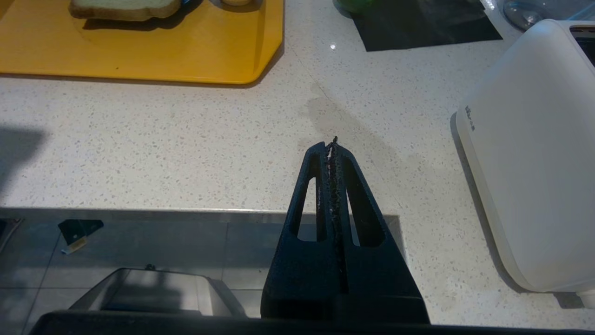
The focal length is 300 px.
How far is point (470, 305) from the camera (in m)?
0.30
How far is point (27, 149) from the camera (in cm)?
33.5
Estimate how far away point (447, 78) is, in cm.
44.8
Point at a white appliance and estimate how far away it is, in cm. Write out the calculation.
Location: (534, 154)
Edge pixels: (525, 32), (525, 288)
Size in pixels = 288 - 32 = 256 px
True size: about 24.4 cm
Distance from the camera = focal length * true size / size in pixels = 300 * 24.4 / 256 = 28.6 cm
